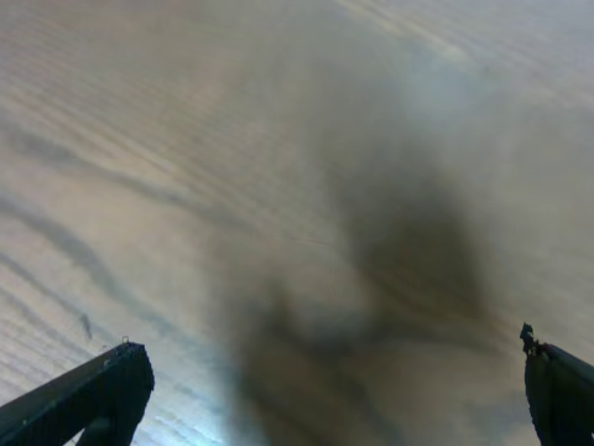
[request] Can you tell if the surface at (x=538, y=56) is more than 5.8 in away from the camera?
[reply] yep
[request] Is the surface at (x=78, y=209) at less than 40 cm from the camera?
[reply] yep
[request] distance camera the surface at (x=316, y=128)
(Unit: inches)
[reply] I'd estimate 10.1 in.
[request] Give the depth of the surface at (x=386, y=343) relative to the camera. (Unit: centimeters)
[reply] Close to 20.4 cm.
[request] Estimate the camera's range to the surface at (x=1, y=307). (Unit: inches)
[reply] About 8.4 in from the camera.
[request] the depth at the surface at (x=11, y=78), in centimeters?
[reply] That's 27.1 cm.
